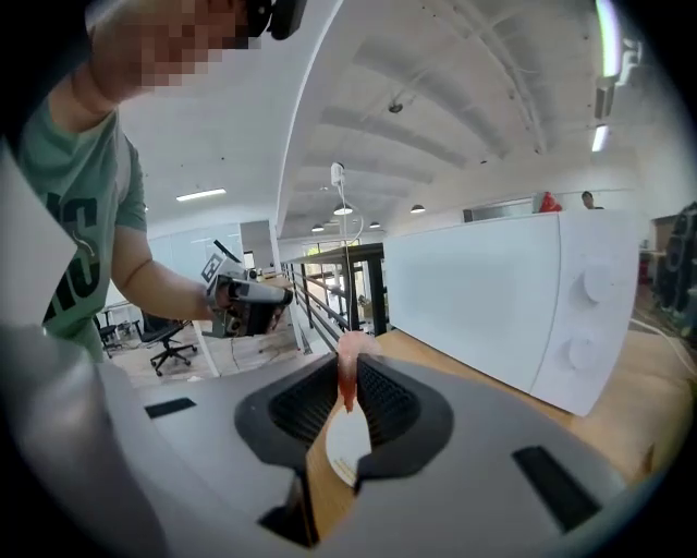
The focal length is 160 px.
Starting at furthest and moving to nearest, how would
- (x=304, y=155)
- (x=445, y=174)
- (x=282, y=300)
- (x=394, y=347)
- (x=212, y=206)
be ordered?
(x=445, y=174)
(x=212, y=206)
(x=304, y=155)
(x=394, y=347)
(x=282, y=300)

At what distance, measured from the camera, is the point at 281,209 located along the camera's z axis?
332.6 centimetres

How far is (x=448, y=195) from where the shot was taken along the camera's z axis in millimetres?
5565

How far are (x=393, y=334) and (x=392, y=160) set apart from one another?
18.125ft

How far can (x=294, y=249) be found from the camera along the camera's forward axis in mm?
7593

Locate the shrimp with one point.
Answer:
(346, 368)

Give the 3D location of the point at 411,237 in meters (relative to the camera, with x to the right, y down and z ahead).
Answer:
(0.130, -0.082, 0.334)

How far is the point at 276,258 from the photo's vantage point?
4.758 meters

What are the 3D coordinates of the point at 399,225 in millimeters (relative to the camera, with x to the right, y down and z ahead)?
(2560, -2616, 8173)

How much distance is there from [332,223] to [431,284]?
26.214ft

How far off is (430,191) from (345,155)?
13.670 feet

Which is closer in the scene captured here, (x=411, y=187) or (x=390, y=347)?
(x=390, y=347)

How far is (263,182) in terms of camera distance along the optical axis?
165.63 inches

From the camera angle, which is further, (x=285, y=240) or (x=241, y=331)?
(x=285, y=240)

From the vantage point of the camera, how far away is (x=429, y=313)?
0.319 meters

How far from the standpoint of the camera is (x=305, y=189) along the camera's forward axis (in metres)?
5.245

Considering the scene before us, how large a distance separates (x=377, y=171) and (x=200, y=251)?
6.010m

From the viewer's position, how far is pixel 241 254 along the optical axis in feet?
13.989

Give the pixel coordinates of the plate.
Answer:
(346, 445)
